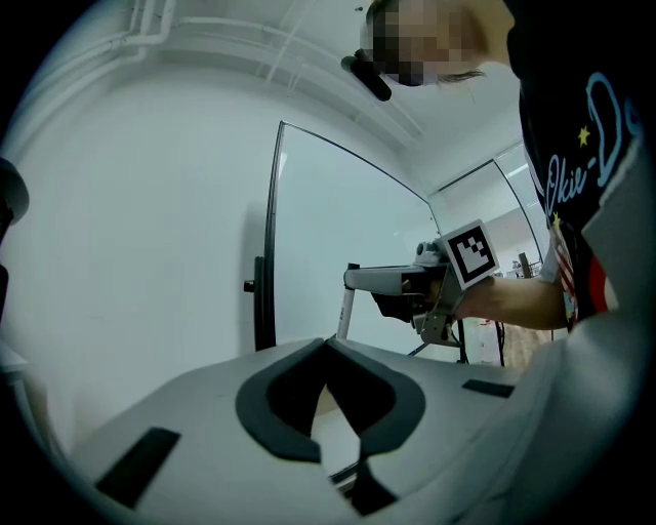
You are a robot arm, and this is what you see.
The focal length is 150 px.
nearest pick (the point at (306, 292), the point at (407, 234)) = the point at (306, 292)
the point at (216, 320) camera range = 0.43m
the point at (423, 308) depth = 0.18m
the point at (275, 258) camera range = 0.31m
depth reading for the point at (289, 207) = 0.37m
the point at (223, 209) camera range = 0.55m
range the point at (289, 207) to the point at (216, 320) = 0.44m
